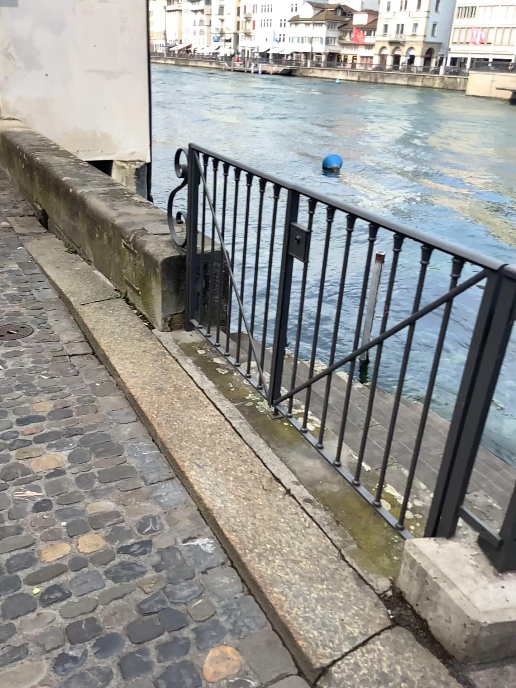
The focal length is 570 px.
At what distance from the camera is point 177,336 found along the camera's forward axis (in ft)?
10.6

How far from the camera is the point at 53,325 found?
356 cm

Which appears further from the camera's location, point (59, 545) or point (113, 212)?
point (113, 212)

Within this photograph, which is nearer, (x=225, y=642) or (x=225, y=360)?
(x=225, y=642)

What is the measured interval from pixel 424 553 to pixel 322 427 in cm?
95

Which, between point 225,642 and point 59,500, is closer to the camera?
point 225,642

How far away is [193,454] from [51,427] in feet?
2.28

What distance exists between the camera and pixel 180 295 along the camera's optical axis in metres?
3.18

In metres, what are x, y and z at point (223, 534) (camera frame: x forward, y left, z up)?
(1.96, 0.12, -0.68)

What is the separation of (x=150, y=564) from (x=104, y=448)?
0.69 meters

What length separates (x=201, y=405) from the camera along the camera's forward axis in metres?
2.64

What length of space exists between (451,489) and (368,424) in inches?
47.7

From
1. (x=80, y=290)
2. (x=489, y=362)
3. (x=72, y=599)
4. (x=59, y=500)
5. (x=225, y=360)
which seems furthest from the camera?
(x=80, y=290)

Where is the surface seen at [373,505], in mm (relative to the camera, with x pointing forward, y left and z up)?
(2098, -430, -622)

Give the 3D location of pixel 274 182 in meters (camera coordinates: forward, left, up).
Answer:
(2.20, -0.07, 0.59)

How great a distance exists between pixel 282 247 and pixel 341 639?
1357 millimetres

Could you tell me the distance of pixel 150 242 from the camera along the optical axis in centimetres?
348

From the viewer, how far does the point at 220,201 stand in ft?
9.07

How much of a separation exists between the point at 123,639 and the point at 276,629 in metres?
0.44

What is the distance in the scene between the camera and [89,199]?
4.38 meters

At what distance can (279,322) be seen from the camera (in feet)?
7.69

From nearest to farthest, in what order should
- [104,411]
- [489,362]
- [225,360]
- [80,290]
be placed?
1. [489,362]
2. [104,411]
3. [225,360]
4. [80,290]

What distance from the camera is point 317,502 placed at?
208cm
